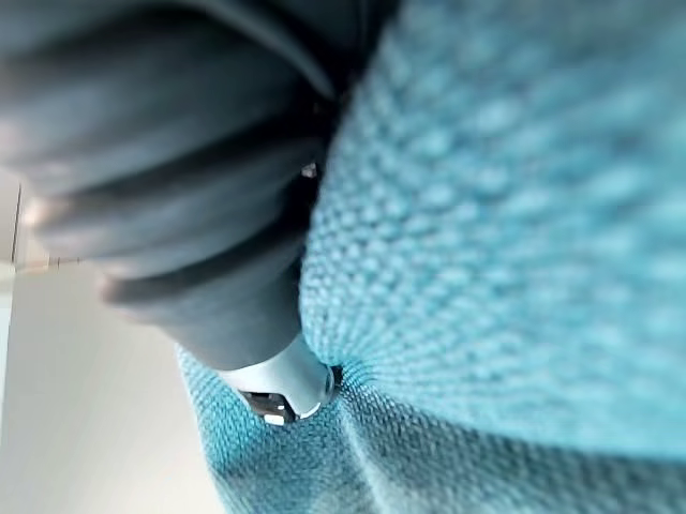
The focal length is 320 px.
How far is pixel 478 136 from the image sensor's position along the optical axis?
0.046m

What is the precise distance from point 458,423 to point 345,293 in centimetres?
3.7

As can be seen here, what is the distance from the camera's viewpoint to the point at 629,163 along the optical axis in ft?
0.126

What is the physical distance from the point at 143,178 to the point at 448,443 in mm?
78

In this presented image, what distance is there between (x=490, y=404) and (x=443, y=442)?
0.72 inches

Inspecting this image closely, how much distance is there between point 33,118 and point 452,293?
0.063 m

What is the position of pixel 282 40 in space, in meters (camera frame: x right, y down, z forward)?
(-0.007, -0.031, 0.043)

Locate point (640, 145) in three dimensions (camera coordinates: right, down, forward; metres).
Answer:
(0.036, -0.015, 0.037)

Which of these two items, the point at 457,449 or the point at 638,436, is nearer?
the point at 638,436

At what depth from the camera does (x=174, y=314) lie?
61 mm

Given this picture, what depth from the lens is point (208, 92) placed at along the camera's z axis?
42 millimetres

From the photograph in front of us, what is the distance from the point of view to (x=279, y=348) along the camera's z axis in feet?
0.275

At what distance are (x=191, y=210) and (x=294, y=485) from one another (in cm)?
9.3

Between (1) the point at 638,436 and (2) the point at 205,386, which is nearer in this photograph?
(1) the point at 638,436

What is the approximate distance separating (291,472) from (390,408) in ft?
0.142

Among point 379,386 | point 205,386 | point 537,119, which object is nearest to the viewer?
point 537,119

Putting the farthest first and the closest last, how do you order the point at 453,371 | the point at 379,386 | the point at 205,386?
1. the point at 205,386
2. the point at 379,386
3. the point at 453,371

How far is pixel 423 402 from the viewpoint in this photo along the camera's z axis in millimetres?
75

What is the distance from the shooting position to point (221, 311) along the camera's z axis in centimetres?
6.5

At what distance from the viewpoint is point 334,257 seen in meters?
0.068

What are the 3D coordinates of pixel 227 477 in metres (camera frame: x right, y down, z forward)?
(-0.034, 0.066, 0.104)

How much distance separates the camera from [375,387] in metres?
0.086
